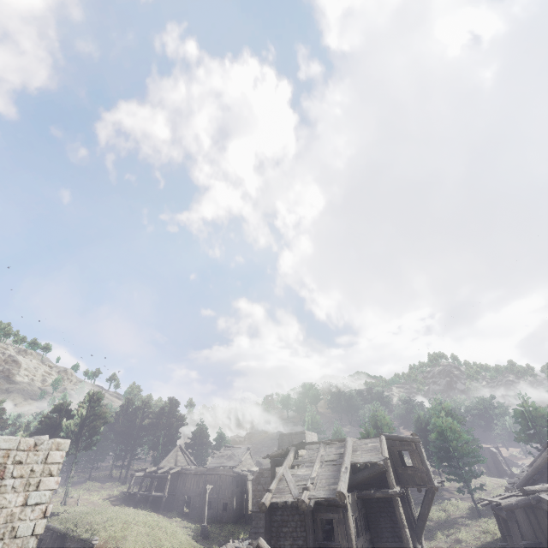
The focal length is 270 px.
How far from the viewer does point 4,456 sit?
975cm

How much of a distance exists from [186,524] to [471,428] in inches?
1609

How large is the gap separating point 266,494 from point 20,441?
13.4 m

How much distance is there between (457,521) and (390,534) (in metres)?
16.7

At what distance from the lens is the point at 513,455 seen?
61375 millimetres

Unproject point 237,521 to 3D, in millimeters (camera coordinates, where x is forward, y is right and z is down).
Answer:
(36750, -4881, 33132)

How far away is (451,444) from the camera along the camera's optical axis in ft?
104

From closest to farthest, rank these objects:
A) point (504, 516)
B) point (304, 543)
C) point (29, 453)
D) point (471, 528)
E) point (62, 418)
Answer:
1. point (29, 453)
2. point (304, 543)
3. point (504, 516)
4. point (471, 528)
5. point (62, 418)

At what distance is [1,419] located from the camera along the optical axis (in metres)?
43.1

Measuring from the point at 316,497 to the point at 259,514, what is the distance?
2045cm

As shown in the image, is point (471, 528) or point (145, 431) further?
point (145, 431)

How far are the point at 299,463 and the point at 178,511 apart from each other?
105ft

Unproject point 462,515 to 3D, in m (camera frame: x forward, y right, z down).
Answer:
(28.67, 19.76, 25.31)

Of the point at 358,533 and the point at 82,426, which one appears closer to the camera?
the point at 358,533

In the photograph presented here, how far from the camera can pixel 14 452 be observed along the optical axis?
10031 mm

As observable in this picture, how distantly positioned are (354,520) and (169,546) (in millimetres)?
18547

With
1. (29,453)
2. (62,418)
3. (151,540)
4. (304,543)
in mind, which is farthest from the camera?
(62,418)

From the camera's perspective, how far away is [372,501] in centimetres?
1847

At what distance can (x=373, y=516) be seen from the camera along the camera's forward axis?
18031 mm

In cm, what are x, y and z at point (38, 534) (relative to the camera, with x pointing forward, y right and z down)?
(997, -855, 949)

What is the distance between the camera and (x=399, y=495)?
53.7ft

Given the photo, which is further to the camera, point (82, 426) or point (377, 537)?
point (82, 426)

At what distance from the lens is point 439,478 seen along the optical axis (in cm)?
4516
